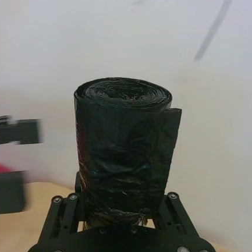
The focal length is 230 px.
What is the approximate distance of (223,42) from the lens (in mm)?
219

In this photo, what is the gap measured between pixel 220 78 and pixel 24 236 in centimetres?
34.7

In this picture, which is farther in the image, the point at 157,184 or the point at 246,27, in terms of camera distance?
the point at 246,27

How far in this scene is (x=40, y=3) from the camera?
0.788ft

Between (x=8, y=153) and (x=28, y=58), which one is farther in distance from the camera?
(x=8, y=153)

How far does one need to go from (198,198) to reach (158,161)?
0.779ft

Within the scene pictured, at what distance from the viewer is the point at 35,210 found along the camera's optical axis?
14.27 inches

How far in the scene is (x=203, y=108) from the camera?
25.5cm

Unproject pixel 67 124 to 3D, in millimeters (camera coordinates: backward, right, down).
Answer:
(-311, -81, -2)

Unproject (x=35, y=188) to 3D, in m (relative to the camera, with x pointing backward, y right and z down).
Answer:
(-0.341, -0.140, 0.097)

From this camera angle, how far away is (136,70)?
25.3 centimetres

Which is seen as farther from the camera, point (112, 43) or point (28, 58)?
point (28, 58)

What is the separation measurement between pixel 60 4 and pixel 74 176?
23.9 centimetres

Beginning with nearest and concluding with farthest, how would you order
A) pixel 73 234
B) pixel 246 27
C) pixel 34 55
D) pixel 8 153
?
pixel 73 234, pixel 246 27, pixel 34 55, pixel 8 153

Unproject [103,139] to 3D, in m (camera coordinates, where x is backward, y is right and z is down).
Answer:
(-0.099, -0.010, 0.006)

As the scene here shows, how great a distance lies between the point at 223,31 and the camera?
214 millimetres

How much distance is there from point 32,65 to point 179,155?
0.708 feet

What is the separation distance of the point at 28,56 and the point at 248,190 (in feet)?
1.037

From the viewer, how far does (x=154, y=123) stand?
3.77 inches

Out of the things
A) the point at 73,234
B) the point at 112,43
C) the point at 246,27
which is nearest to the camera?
the point at 73,234

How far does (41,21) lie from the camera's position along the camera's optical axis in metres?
0.250

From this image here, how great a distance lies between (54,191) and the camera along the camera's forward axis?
33.9 cm

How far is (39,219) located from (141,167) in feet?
1.067
